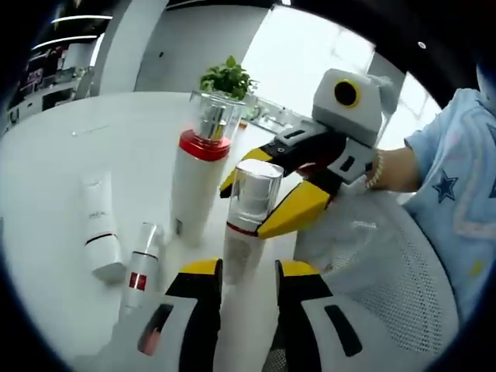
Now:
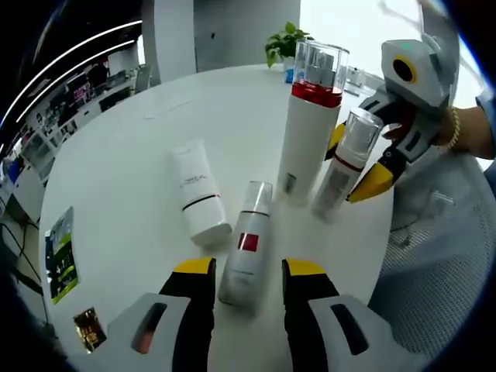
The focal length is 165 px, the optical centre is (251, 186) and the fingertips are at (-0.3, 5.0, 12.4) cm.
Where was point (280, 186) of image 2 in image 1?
[172, 229]
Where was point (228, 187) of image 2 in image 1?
[126, 225]
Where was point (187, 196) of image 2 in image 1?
[89, 231]
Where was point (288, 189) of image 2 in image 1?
[178, 232]
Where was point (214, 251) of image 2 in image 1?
[112, 286]
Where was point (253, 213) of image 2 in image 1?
[143, 254]
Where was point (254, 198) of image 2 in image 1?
[146, 240]
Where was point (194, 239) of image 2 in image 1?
[94, 273]
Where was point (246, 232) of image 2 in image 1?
[137, 272]
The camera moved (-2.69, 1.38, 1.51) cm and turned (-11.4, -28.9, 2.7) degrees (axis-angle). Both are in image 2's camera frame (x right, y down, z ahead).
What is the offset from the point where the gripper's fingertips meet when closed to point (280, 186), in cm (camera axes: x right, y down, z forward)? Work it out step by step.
In image 1: (172, 229)
Lens distortion: too large to triangulate
Depth by eye ≈ 18.5 cm
Right of the camera = (x − centre x) × depth ÷ focal length = (280 − 251) × 18.5 ÷ 165 = 3.3 cm
Down from the camera = (y − centre y) × depth ÷ focal length = (186 − 186) × 18.5 ÷ 165 = 0.0 cm
From the fingertips = (right, down, depth) − fingertips = (3.3, 0.0, 18.5) − (-0.3, 5.0, 12.4) = (3.6, -5.0, 6.1) cm
Is that point where the fingertips would close? no
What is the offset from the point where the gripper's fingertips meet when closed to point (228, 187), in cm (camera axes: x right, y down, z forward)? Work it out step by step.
In image 1: (126, 225)
Lens distortion: too large to triangulate
Depth by eye ≈ 20.2 cm
Right of the camera = (x − centre x) × depth ÷ focal length = (228 − 251) × 20.2 ÷ 165 = -2.8 cm
Down from the camera = (y − centre y) × depth ÷ focal length = (187 − 186) × 20.2 ÷ 165 = 0.1 cm
From the fingertips = (right, down, depth) − fingertips = (-2.8, 0.1, 20.2) − (-0.3, 5.0, 12.4) = (-2.5, -4.9, 7.8) cm
Is that point where the fingertips would close? no
